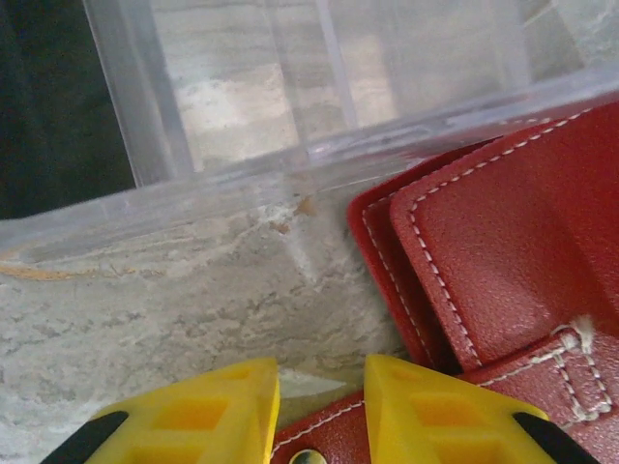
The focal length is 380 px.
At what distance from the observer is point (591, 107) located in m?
0.075

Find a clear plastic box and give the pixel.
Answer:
[290,97]

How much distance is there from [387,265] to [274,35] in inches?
2.30

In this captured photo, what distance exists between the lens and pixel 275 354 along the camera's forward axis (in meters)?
0.093

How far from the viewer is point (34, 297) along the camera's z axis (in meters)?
0.085

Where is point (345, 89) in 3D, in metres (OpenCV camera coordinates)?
(0.007, -0.034, 0.089)

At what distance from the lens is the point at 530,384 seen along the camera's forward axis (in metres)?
0.078

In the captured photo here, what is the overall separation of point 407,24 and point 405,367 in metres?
0.079

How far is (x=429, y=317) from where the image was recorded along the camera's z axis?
8.2cm

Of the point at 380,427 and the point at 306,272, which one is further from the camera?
the point at 306,272

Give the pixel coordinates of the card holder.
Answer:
(513, 251)

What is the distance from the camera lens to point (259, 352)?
93 mm

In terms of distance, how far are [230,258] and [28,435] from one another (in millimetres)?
63

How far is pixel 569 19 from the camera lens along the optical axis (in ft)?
0.310

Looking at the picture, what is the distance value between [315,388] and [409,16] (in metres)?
0.094

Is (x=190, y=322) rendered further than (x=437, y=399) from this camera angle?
Yes

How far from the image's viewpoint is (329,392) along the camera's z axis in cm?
9.6

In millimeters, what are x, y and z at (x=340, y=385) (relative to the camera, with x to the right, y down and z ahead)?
(7, 39, 96)
